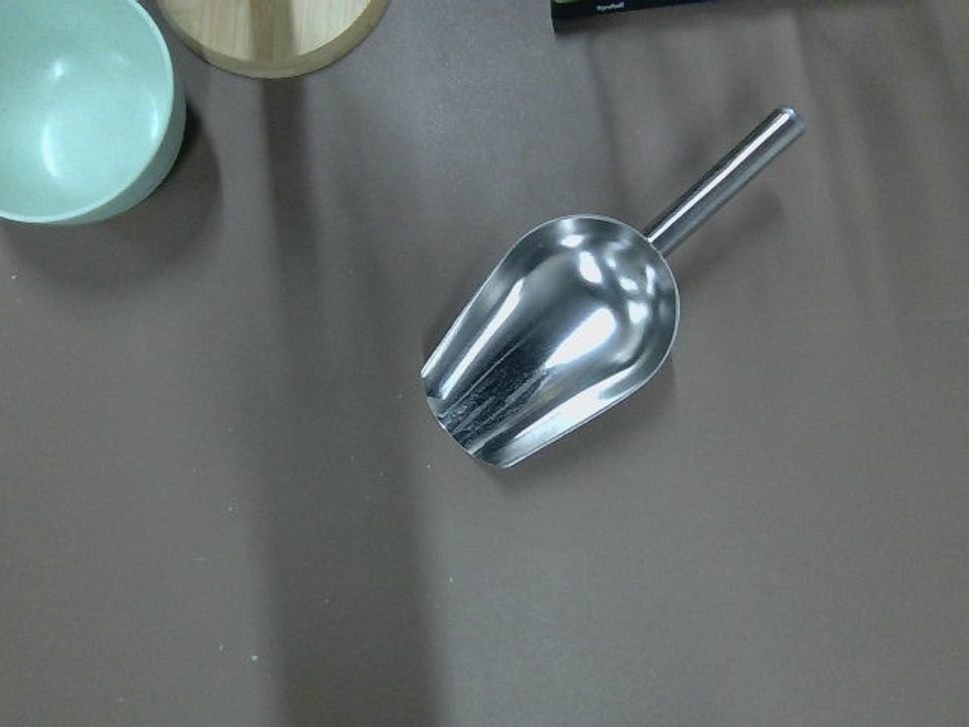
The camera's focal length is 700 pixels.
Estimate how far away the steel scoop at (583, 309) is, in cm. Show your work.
True size ≈ 23.7 cm
Opposite edges: (454, 439), (786, 107)
Apparent size = √((786 - 454)² + (439 - 107)²) = 470 px
Depth = focal length × true size / apparent size = 700 × 23.7 / 470 = 35.3 cm
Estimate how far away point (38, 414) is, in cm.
40.4
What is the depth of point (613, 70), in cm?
40.4
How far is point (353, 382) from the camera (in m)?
0.397
